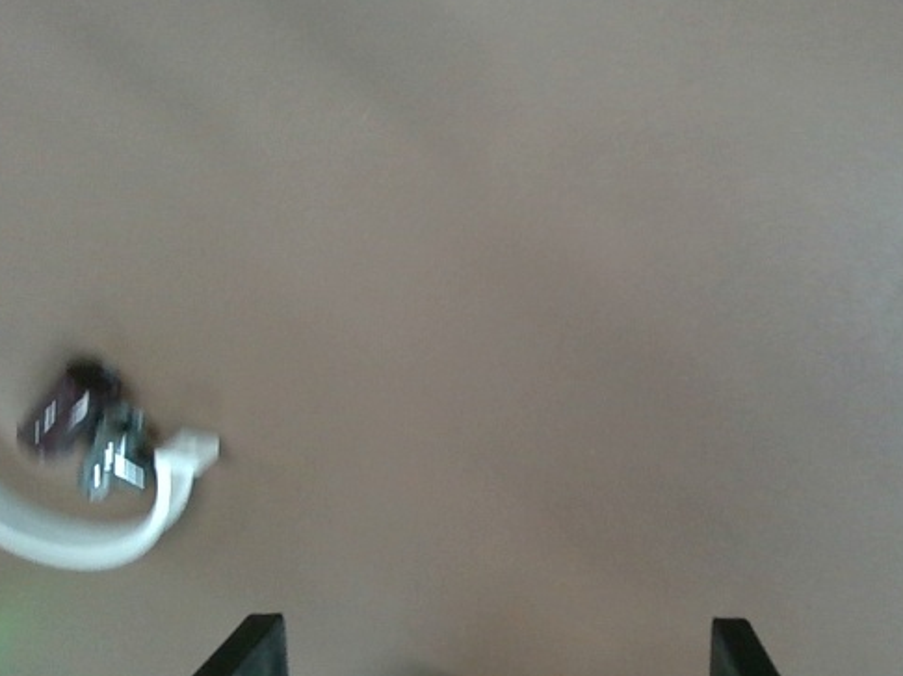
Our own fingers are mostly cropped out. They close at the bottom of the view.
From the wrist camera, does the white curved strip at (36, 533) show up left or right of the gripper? left
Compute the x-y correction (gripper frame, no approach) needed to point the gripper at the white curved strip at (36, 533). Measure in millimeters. left 305 mm / down 55 mm
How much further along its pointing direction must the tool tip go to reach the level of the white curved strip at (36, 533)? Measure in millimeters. about 275 mm
